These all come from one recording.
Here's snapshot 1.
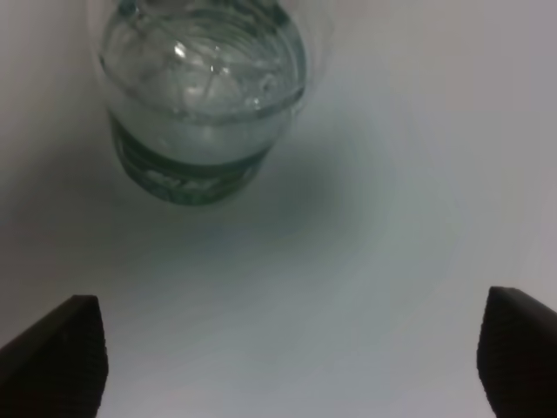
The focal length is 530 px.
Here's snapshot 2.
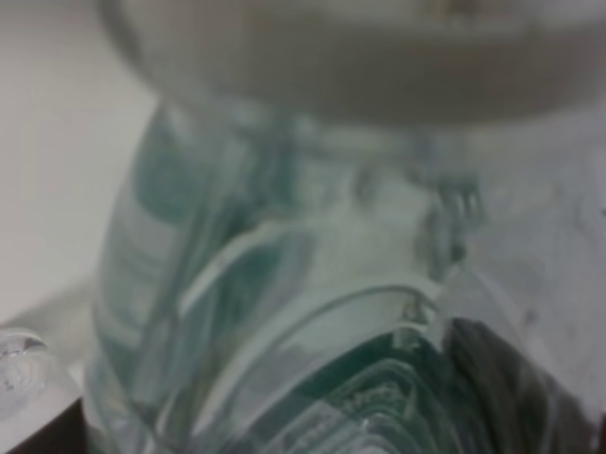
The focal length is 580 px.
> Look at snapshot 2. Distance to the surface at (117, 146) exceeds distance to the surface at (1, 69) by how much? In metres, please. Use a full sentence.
The camera's distance to the surface at (117, 146) is greater than its distance to the surface at (1, 69) by 0.062 m.
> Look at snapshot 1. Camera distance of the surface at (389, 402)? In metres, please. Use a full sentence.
The distance between the lens and the surface at (389, 402) is 0.249 m.
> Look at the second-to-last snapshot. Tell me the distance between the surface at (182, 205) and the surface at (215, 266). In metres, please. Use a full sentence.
A string stretched from the surface at (182, 205) to the surface at (215, 266) would measure 0.033 m.
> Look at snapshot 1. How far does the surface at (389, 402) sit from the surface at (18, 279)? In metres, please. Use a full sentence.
Taking depth into account, the surface at (18, 279) and the surface at (389, 402) are 0.175 m apart.
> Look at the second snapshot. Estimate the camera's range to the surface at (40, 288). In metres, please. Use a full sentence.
The picture puts the surface at (40, 288) at a depth of 0.263 m.
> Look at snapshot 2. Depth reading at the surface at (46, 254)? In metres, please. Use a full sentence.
By my estimate, the surface at (46, 254) is 0.257 m from the camera.
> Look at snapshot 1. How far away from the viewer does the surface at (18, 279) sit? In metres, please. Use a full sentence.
Seen from the camera, the surface at (18, 279) lies at a depth of 0.230 m.
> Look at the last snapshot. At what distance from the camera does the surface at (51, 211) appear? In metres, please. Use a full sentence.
The depth at the surface at (51, 211) is 0.247 m.
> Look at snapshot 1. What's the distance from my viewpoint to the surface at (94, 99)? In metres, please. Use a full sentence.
Along the camera's viewing axis, the surface at (94, 99) is 0.262 m out.
